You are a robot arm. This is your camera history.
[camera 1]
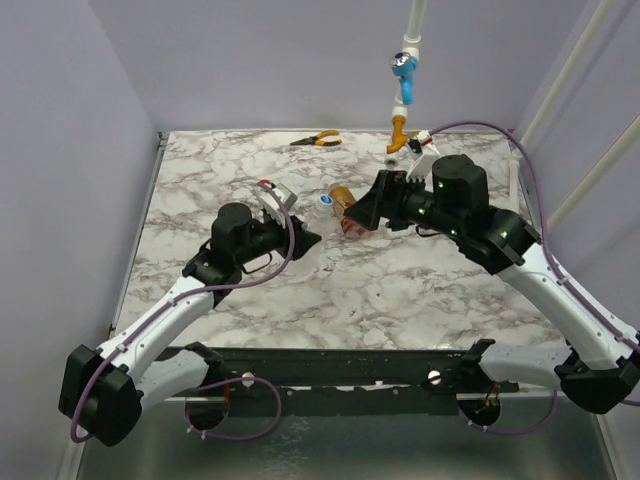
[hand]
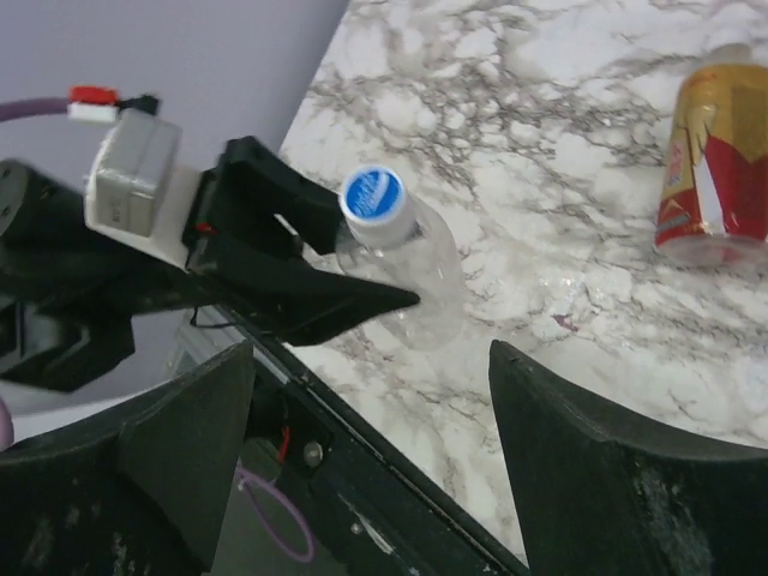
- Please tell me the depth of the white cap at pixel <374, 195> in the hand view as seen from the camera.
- 199 millimeters
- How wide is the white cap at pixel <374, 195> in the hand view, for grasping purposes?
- 30 millimeters
